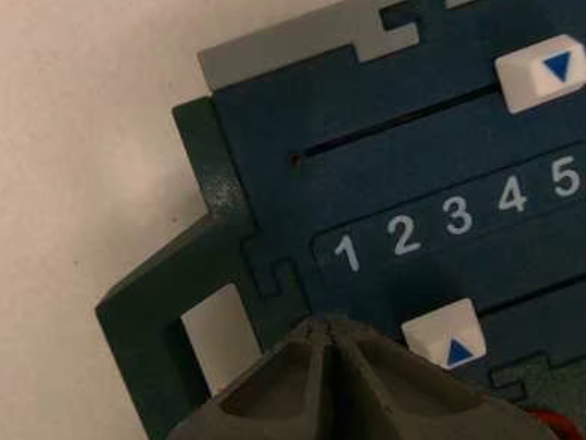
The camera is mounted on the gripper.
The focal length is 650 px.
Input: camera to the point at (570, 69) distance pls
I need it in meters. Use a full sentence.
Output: In camera coordinates, the point at (570, 69) has a depth of 0.15 m.
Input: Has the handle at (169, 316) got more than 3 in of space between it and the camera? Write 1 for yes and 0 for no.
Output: 1
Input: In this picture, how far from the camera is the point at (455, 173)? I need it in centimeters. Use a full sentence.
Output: From the lens, the point at (455, 173) is about 16 cm away.
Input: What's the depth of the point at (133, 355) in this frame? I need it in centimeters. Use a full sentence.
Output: Measured from the camera, the point at (133, 355) is 17 cm away.
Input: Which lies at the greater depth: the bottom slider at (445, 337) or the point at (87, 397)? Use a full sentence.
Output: Ranking the bottom slider at (445, 337) and the point at (87, 397) by depth, the farther comes out as the point at (87, 397).
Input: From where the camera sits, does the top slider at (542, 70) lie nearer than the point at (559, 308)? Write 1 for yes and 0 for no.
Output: 1
